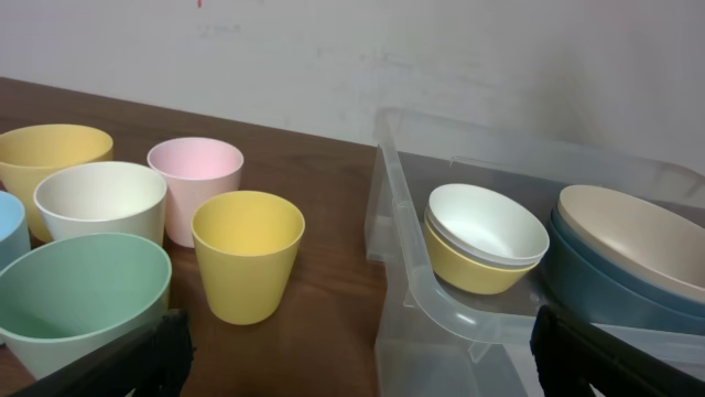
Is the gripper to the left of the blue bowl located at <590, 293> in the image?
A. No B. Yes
B. Yes
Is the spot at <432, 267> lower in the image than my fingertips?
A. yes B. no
B. no
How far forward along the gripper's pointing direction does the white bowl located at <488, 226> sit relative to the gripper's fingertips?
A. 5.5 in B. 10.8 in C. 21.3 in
B. 10.8 in
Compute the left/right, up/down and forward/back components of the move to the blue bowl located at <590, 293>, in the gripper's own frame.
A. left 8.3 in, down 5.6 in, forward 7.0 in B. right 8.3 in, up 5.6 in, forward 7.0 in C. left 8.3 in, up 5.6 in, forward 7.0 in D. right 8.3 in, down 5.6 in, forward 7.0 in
D. right 8.3 in, down 5.6 in, forward 7.0 in
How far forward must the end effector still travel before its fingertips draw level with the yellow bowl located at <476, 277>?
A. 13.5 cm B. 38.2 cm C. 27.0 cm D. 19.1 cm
D. 19.1 cm
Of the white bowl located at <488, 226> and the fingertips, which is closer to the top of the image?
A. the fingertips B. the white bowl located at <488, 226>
B. the white bowl located at <488, 226>
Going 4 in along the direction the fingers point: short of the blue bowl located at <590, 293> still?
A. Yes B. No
A. Yes
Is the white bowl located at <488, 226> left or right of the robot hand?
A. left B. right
B. right
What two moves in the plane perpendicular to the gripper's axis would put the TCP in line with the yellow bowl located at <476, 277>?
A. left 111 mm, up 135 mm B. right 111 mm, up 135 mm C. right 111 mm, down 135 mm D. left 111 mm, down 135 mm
C. right 111 mm, down 135 mm
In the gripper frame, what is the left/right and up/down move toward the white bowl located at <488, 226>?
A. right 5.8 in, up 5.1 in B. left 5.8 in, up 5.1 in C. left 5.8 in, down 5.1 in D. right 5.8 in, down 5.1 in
D. right 5.8 in, down 5.1 in
